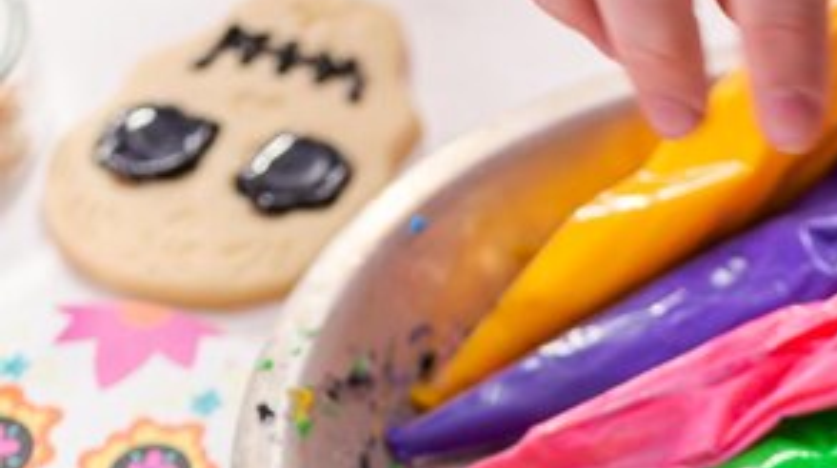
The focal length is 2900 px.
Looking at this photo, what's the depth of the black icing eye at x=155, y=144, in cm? 64.9 centimeters from the camera.
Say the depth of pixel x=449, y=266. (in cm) Roughly 60.2 centimeters.
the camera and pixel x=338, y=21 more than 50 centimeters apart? yes
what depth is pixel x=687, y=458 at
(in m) 0.578 meters from the camera.
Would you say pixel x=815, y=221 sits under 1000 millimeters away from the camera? yes
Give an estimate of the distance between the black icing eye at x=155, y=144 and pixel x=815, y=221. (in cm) Around 15.6 centimeters.
